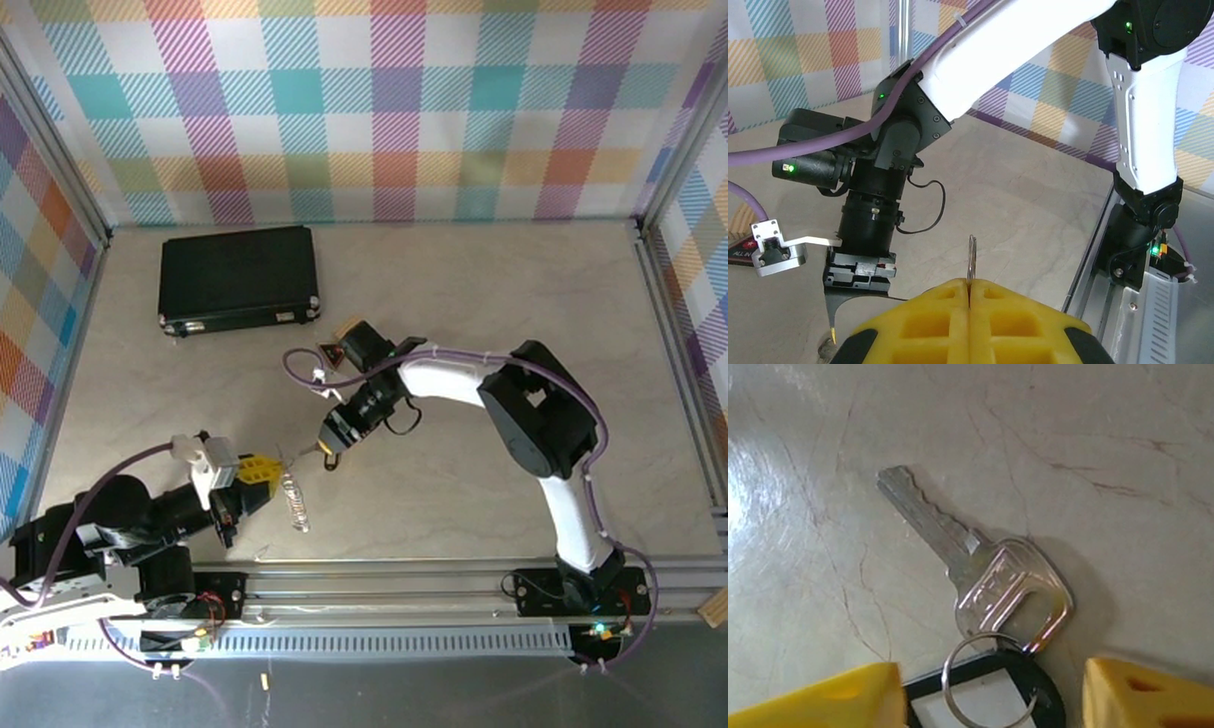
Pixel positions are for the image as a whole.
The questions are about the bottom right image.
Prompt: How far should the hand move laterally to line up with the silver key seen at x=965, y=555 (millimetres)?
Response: Left 5mm

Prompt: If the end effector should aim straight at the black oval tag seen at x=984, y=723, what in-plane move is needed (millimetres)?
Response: Left 2mm; down 19mm

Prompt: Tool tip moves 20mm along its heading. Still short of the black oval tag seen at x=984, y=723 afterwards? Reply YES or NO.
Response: NO

